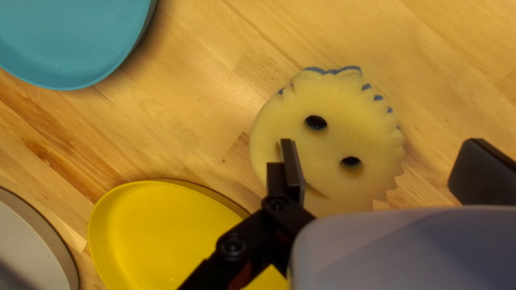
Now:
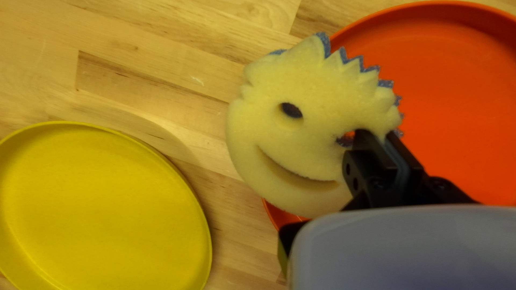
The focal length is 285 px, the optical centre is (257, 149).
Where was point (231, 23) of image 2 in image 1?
[416, 182]
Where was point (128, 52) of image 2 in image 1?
hidden
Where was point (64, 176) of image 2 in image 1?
[176, 217]
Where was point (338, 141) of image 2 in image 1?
moved
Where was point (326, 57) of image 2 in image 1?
moved
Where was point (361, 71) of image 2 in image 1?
moved
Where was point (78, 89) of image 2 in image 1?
[224, 161]
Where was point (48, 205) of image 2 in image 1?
[150, 228]
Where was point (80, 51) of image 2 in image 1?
[243, 133]
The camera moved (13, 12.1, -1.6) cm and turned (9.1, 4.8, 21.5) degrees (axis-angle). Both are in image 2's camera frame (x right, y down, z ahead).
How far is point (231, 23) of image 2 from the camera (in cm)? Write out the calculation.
In image 1: (416, 182)
Lens distortion: small
Without the rotation = (416, 182) rotated by (-9.1, -4.8, -21.5) degrees = (398, 170)
Parallax in x = 398 − 231 = 167 px
Pixels from centre = 398 − 257 = 141 px
Depth = (focal length × move right − pixels from centre × move ahead) ÷ parallax = (285 × 13 − 141 × (-1.6)) ÷ 167 = (3705 − (-225.6)) ÷ 167 = 3930.6 ÷ 167 = 23.5 cm
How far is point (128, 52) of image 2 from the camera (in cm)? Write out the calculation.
In image 1: hidden, so can't triangulate
Depth ≈ 25.3 cm
